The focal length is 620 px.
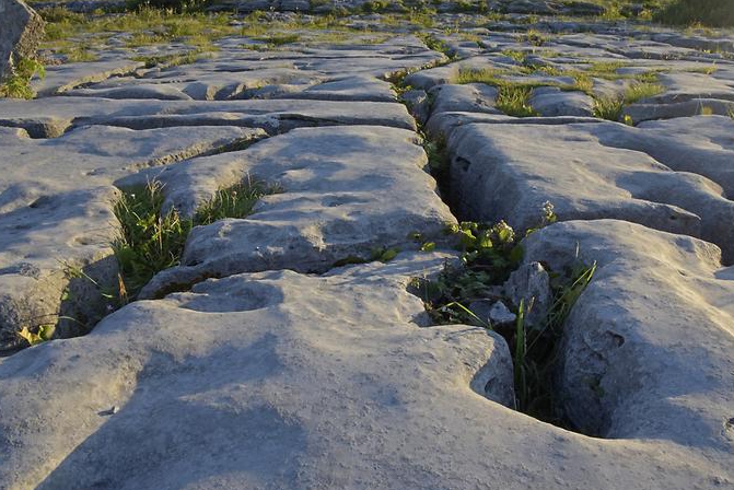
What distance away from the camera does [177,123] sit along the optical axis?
366 cm

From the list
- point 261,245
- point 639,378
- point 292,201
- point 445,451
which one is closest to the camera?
point 445,451

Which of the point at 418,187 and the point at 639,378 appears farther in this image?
the point at 418,187

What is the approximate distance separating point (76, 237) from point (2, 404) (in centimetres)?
93

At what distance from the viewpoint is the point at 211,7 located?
16.1m

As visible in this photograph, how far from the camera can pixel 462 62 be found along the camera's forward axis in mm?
6141

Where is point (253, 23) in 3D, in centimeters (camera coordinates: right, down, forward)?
(-222, -433, 1212)

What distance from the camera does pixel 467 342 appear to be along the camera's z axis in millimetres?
1515

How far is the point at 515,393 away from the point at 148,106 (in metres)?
3.25

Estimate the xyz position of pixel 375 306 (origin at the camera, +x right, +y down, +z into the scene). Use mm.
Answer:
(25, 171, 1739)

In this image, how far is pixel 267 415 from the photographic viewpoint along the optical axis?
4.03ft

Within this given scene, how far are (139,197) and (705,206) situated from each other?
228 centimetres

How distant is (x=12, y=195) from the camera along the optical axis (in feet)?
8.32

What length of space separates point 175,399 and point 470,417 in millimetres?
607

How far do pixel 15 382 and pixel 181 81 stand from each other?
4.09 meters

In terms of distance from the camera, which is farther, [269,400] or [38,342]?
[38,342]

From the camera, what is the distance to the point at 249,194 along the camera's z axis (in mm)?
2596

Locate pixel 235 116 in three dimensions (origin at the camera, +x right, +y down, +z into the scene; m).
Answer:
(-0.77, -0.75, 3.66)

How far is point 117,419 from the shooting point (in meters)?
1.29

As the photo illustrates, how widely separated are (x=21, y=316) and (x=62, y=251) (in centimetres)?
32

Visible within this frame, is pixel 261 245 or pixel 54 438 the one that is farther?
pixel 261 245

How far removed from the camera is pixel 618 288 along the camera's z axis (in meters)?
1.63

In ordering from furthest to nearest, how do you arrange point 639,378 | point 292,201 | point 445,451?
point 292,201 > point 639,378 > point 445,451
